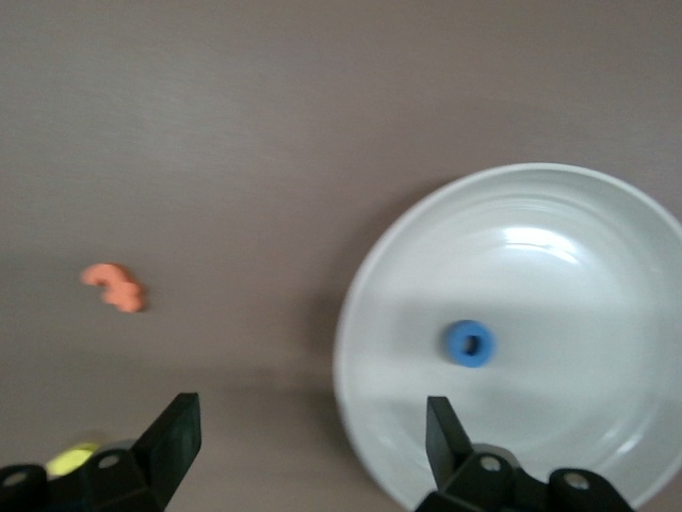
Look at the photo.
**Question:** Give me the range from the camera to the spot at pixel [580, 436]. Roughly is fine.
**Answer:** I'd estimate 23 cm.

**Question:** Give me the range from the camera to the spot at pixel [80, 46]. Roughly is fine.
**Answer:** I'd estimate 21 cm.

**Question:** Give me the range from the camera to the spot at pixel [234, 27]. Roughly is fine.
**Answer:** I'd estimate 22 cm.

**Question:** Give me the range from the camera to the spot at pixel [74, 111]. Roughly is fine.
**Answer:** I'd estimate 22 cm.

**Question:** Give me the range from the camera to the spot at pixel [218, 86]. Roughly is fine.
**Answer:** I'd estimate 22 cm.

